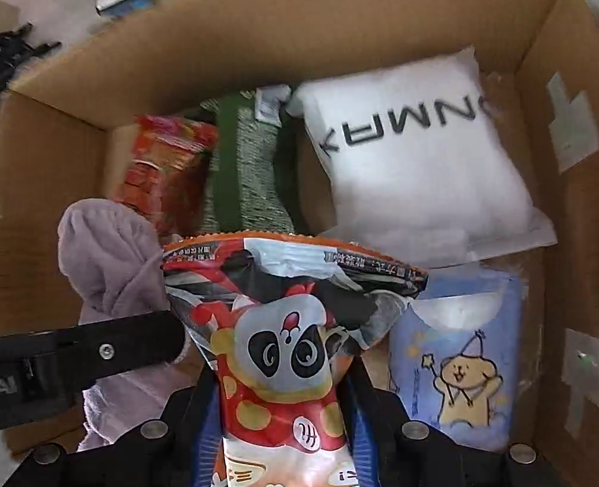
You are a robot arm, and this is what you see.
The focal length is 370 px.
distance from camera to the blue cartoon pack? approximately 6.7 inches
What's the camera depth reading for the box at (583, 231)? approximately 5.7 inches
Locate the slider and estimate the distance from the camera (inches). I can't spot any slider.
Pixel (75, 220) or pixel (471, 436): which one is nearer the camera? pixel (75, 220)
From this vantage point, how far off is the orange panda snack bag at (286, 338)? approximately 4.0 inches
